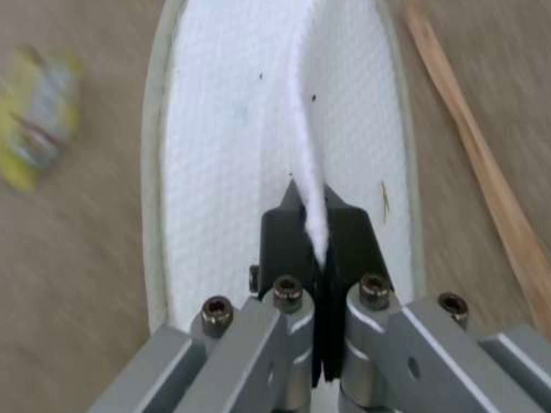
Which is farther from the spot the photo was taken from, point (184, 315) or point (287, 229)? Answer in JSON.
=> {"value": "point (184, 315)"}
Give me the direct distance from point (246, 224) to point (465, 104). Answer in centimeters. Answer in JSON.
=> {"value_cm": 23.7}
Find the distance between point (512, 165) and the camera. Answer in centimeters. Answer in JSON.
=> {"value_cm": 27.1}
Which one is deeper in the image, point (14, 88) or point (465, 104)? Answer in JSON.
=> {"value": "point (14, 88)"}
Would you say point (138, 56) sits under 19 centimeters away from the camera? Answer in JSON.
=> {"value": false}
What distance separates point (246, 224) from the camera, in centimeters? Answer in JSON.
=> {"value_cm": 15.5}
